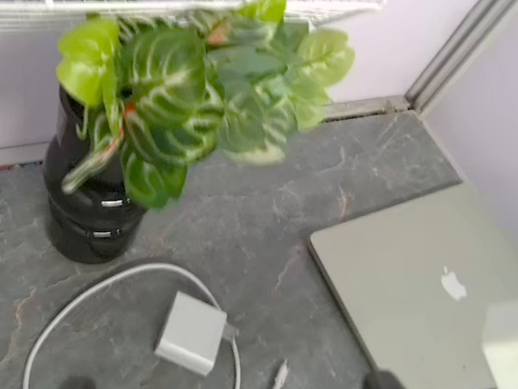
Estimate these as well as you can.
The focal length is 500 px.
Relative to the camera, the small adapter @ (191, 338) sits at a depth of 44 cm.
From the image, the width of the small adapter @ (191, 338) is estimated at 5 cm.
The actual distance between the small adapter @ (191, 338) and the black pot @ (91, 227) is close to 13 cm.
Relative to the camera, the black pot sits at a depth of 43 cm.
